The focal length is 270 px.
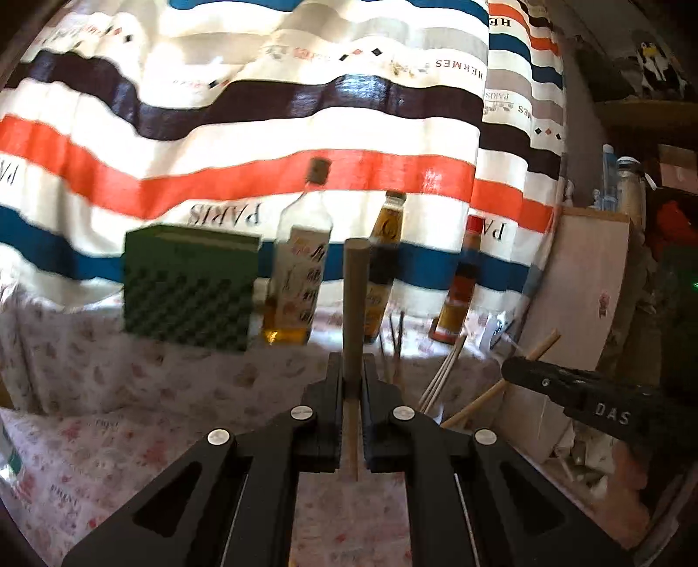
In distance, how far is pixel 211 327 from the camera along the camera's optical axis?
290 mm

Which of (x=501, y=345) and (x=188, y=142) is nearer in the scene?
(x=188, y=142)

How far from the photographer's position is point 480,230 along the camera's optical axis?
0.456 metres

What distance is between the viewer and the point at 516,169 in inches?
15.59

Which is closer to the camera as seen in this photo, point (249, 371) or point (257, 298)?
point (249, 371)

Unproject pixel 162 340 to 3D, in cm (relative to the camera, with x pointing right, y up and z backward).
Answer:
(-23.2, -6.1, -27.5)

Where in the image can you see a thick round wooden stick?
(354, 305)

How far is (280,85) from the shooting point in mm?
281

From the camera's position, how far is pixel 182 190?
309 mm

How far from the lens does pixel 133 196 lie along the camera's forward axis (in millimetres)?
282

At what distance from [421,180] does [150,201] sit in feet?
1.329

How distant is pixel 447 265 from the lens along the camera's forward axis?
389 millimetres

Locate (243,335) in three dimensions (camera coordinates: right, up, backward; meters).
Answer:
(-0.126, -0.053, -0.304)

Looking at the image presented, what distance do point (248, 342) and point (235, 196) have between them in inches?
8.67

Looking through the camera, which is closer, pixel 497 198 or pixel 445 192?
pixel 445 192

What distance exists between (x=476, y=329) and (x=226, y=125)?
0.602 m

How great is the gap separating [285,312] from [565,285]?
1.672ft

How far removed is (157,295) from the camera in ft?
0.843
